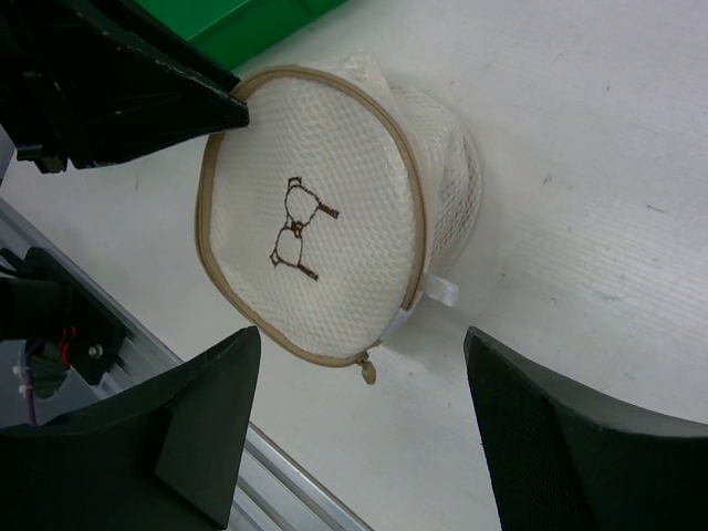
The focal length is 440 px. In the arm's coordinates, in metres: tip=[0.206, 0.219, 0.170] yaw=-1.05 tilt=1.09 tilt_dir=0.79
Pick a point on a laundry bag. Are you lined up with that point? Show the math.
Laundry bag: at (337, 205)
Going straight down, the gripper lands at: (468, 330)
Error right in the picture: about -0.037 m
Error up in the picture: about 0.060 m
Picture right, in the arm's axes = (cos(yaw), sin(yaw)) = (cos(-1.05), sin(-1.05)) = (0.498, -0.867)
Picture up, in the arm's axes = (-sin(yaw), cos(yaw)) = (0.867, 0.498)
Move = error right * picture right + error up * picture up = -0.037 * (0.498, -0.867) + 0.060 * (0.867, 0.498) = (0.034, 0.062) m
Target = tip + move = (0.206, 0.219) + (0.034, 0.062) = (0.240, 0.281) m
Length of the move = sqrt(0.034^2 + 0.062^2) = 0.071 m
Lined up (within 0.02 m)? 0.071 >= 0.02, so no
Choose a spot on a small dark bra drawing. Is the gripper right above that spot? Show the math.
Small dark bra drawing: at (303, 204)
Going straight down, the gripper lands at: (468, 330)
Error right in the picture: about -0.059 m
Error up in the picture: about 0.065 m
Picture right, in the arm's axes = (cos(yaw), sin(yaw)) = (cos(-1.05), sin(-1.05)) = (0.498, -0.867)
Picture up, in the arm's axes = (-sin(yaw), cos(yaw)) = (0.867, 0.498)
Move = error right * picture right + error up * picture up = -0.059 * (0.498, -0.867) + 0.065 * (0.867, 0.498) = (0.027, 0.084) m
Target = tip + move = (0.206, 0.219) + (0.027, 0.084) = (0.233, 0.303) m
Length of the move = sqrt(0.027^2 + 0.084^2) = 0.088 m
Lined up (within 0.02 m)? 0.088 >= 0.02, so no
